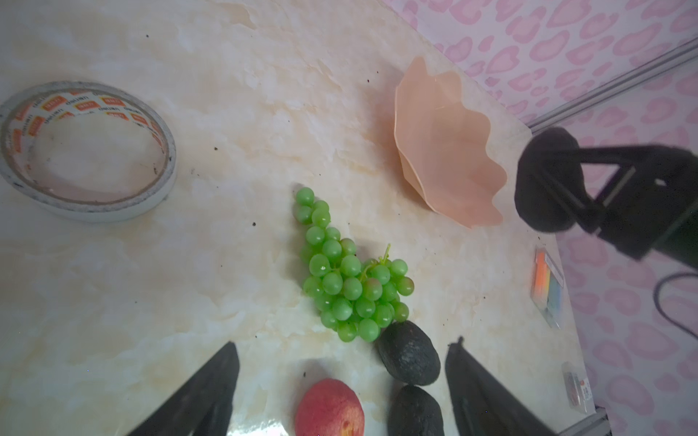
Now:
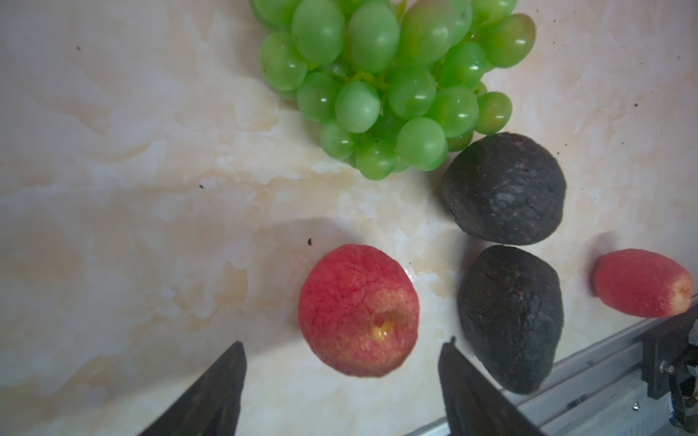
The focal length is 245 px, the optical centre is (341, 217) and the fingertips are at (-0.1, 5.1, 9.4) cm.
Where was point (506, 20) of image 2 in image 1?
[403, 278]
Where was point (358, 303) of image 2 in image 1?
[336, 414]
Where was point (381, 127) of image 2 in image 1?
[351, 317]
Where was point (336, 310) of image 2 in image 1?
[324, 418]
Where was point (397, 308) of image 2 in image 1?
[354, 418]
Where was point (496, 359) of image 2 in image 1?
out of view
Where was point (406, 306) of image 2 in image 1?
[359, 418]
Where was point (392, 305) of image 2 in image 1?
[352, 416]
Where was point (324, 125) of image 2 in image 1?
[325, 311]
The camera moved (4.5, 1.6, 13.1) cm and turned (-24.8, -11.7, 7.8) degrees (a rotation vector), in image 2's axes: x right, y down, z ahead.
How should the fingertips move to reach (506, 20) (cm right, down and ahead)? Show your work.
Same point in image 1: (403, 278)
Lens distortion: small, but non-square pixels can throw off triangulation
Depth by eye ≈ 10.2 cm
Right of the camera ≈ 6.9 cm
Down from the camera ≈ -7.7 cm
From the fingertips = (right, down, depth) − fingertips = (6.9, -7.7, 10.2) − (-0.1, 5.1, 9.4) = (7.0, -12.8, 0.8) cm
Between the fingers? no
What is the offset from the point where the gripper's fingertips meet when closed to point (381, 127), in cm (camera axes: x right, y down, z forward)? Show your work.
Same point in image 1: (351, 317)
Lens distortion: small, but non-square pixels can throw off triangulation
Depth by eye ≈ 10.5 cm
Right of the camera ≈ 1.7 cm
Down from the camera ≈ -3.6 cm
From the fingertips = (right, down, depth) − fingertips = (1.7, -3.6, 10.5) − (-0.1, 5.1, 9.4) = (1.8, -8.7, 1.1) cm
Between the fingers? no
